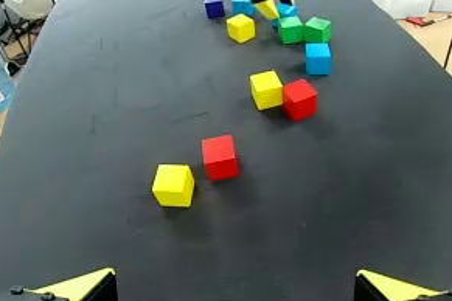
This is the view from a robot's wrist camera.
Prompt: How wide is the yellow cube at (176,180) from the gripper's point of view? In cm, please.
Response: 3.8 centimetres

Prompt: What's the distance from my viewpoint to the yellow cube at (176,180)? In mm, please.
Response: 302 millimetres

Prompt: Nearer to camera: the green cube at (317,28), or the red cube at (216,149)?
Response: the red cube

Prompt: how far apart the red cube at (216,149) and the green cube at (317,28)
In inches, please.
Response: 9.6 inches

